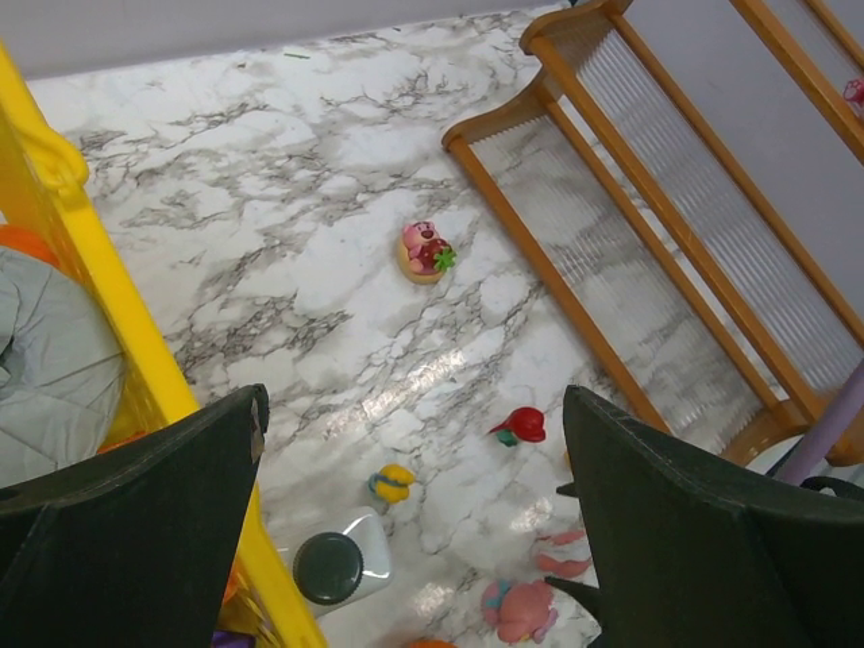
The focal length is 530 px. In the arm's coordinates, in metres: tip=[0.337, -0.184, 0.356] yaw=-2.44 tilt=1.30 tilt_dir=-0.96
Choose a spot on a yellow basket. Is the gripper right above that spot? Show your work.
Yellow basket: pixel (43, 169)
Spot straight below the gripper: (296, 506)
Gap right in the picture ≈ -0.145 m
Gap up in the picture ≈ 0.116 m
Picture right, in the arm's axes = (cos(yaw), sin(yaw)) = (cos(-2.44), sin(-2.44)) = (-0.764, -0.645)
Picture up, in the arm's axes = (-sin(yaw), cos(yaw)) = (0.645, -0.764)
Move = gap right × picture right + gap up × picture up = -0.145 × (-0.764, -0.645) + 0.116 × (0.645, -0.764) = (0.186, 0.005) m
Goal = tip + move = (0.337, -0.184) + (0.186, 0.005) = (0.523, -0.179) m
Distance to move = √(0.186² + 0.005²) = 0.186 m
Lined up (within 0.02 m)? 0.186 ≥ 0.02, so no
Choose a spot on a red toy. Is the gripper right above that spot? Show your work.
Red toy: pixel (523, 425)
Spot straight below the gripper: (296, 506)
Gap right in the picture ≈ 0.193 m
Gap up in the picture ≈ 0.072 m
Picture right, in the arm's axes = (cos(yaw), sin(yaw)) = (cos(-2.44), sin(-2.44)) = (-0.764, -0.645)
Picture up, in the arm's axes = (-sin(yaw), cos(yaw)) = (0.645, -0.764)
Move = gap right × picture right + gap up × picture up = 0.193 × (-0.764, -0.645) + 0.072 × (0.645, -0.764) = (-0.101, -0.179) m
Goal = tip + move = (0.337, -0.184) + (-0.101, -0.179) = (0.236, -0.363) m
Distance to move = √((-0.101)² + (-0.179)²) = 0.206 m
Lined up (within 0.02 m)? 0.206 ≥ 0.02, so no
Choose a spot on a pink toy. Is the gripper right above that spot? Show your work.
Pink toy: pixel (520, 610)
Spot straight below the gripper: (296, 506)
Gap right in the picture ≈ 0.180 m
Gap up in the picture ≈ -0.080 m
Picture right, in the arm's axes = (cos(yaw), sin(yaw)) = (cos(-2.44), sin(-2.44)) = (-0.764, -0.645)
Picture up, in the arm's axes = (-sin(yaw), cos(yaw)) = (0.645, -0.764)
Move = gap right × picture right + gap up × picture up = 0.180 × (-0.764, -0.645) + (-0.080) × (0.645, -0.764) = (-0.189, -0.055) m
Goal = tip + move = (0.337, -0.184) + (-0.189, -0.055) = (0.148, -0.239) m
Distance to move = √((-0.189)² + (-0.055)²) = 0.197 m
Lined up (within 0.02 m)? 0.197 ≥ 0.02, so no
